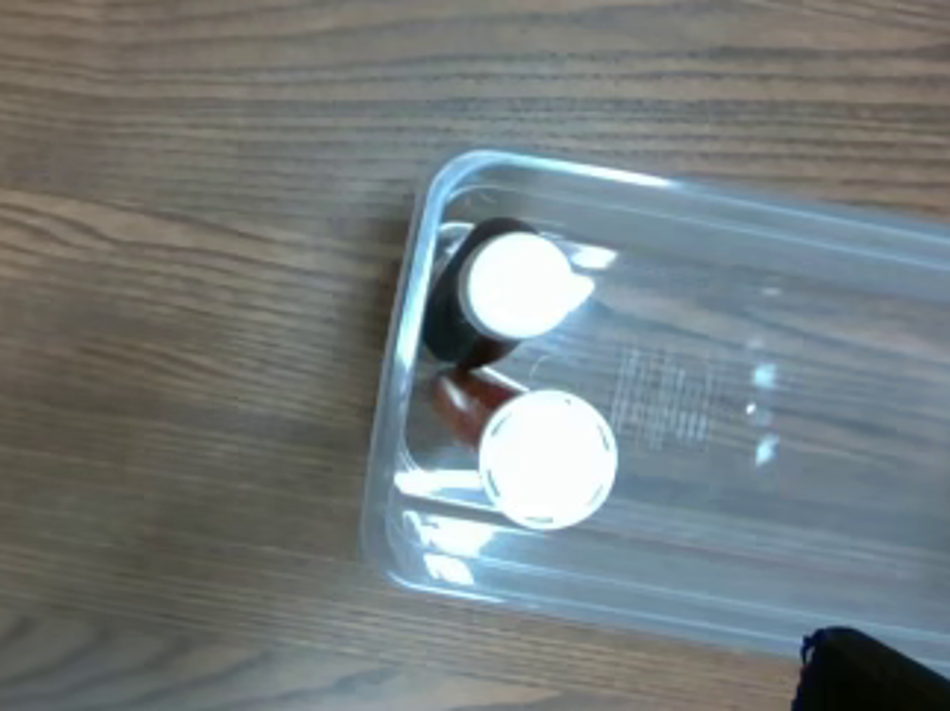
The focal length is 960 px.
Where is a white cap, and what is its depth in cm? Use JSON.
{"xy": [545, 453], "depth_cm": 23.5}
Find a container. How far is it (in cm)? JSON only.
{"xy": [936, 412], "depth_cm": 38.7}
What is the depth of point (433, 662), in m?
0.377
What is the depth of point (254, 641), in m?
0.373
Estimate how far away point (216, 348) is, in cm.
37.0
